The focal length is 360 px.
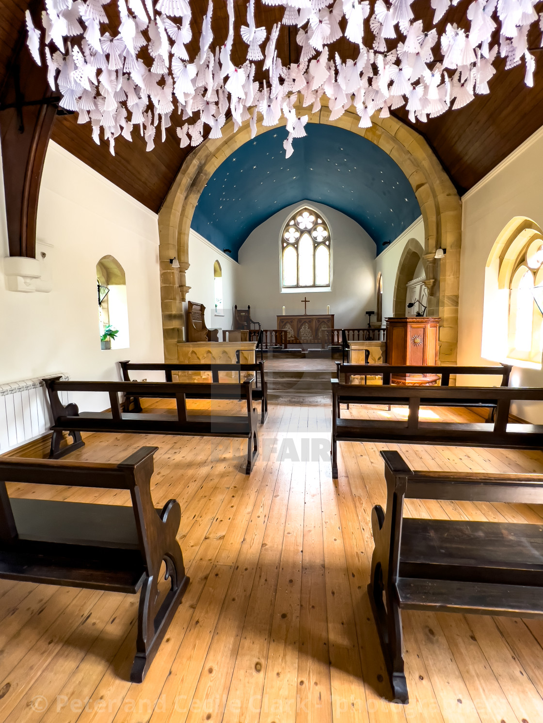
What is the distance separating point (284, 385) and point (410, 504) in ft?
11.5

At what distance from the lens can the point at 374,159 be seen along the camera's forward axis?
6.73 m

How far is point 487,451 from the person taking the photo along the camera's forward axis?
3.29 metres

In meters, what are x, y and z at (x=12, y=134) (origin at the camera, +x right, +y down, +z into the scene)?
(-2.10, -1.84, 2.93)

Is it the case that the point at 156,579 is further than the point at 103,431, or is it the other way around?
the point at 103,431

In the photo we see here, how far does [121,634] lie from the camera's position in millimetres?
1426

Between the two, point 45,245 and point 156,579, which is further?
point 45,245

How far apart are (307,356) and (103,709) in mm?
7318

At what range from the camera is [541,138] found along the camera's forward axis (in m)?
3.37

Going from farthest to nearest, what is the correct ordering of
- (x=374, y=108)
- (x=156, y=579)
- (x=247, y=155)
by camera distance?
(x=247, y=155) → (x=374, y=108) → (x=156, y=579)

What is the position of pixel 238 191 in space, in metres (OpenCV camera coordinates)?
(-0.74, -3.79, 8.05)

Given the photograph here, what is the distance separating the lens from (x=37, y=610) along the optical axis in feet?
5.12

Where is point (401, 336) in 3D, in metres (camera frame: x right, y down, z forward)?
(1.86, -0.35, 5.18)

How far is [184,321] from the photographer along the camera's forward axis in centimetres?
649

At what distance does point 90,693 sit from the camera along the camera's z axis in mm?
1201

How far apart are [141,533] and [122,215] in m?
4.61

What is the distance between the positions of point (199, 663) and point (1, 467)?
0.99 metres

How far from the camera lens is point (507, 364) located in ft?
12.3

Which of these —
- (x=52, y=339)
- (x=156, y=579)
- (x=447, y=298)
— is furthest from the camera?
(x=447, y=298)

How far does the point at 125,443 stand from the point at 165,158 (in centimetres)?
407

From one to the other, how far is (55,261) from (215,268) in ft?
20.2

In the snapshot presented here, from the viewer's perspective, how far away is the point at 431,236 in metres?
5.46
